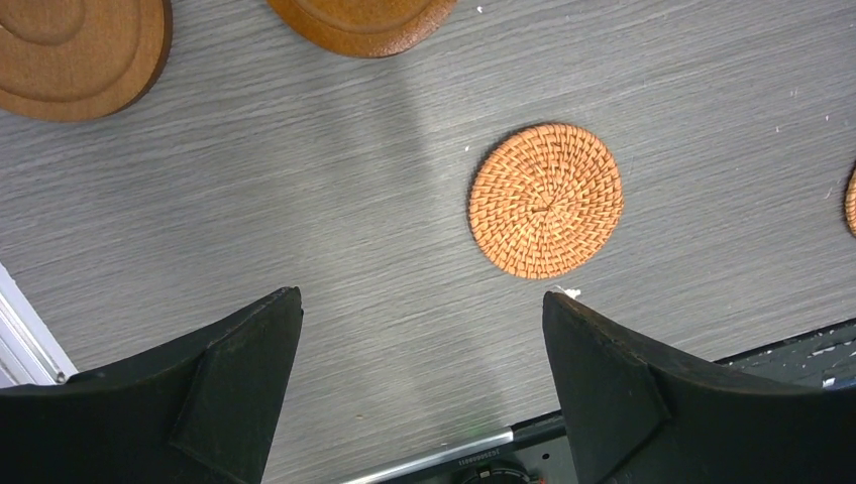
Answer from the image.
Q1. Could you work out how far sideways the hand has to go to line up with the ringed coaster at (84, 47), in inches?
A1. Left: 6.3 in.

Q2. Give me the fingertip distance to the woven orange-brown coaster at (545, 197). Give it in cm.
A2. 14.7 cm.

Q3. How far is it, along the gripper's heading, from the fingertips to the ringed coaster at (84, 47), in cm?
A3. 12.0 cm.

